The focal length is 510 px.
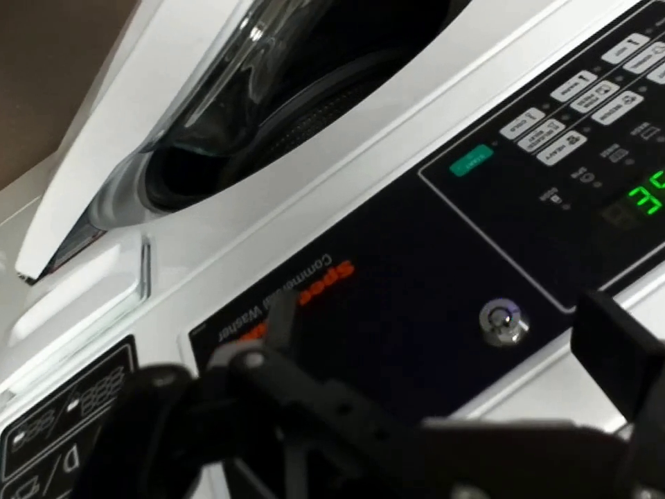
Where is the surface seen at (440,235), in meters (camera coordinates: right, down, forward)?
(0.055, -0.007, 0.256)

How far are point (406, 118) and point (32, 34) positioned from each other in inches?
36.64

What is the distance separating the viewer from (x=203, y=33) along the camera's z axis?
0.341 m

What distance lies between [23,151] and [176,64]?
34.59 inches

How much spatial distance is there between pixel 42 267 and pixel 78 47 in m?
0.696

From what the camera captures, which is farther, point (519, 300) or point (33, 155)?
point (33, 155)

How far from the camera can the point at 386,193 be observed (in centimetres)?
29.5

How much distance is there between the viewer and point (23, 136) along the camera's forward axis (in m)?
1.038

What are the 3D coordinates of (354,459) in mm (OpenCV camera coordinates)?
(3, 33, 81)

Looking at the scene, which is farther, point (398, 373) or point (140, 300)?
point (140, 300)

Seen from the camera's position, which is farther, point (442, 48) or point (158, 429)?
point (442, 48)

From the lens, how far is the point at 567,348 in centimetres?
19.5

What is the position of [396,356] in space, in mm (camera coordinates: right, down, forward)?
(29, 48, 226)

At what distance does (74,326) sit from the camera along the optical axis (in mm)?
350

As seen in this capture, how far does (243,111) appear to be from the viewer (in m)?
0.574

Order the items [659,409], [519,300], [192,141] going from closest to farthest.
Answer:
1. [659,409]
2. [519,300]
3. [192,141]

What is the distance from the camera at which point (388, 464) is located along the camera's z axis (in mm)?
77

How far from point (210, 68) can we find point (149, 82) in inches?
1.94

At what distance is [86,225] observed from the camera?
0.518 meters

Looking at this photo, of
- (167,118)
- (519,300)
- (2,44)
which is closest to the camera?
(519,300)

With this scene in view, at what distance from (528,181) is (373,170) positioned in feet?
0.315

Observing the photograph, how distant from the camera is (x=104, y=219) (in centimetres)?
52.6

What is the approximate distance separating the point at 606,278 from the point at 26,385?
364mm
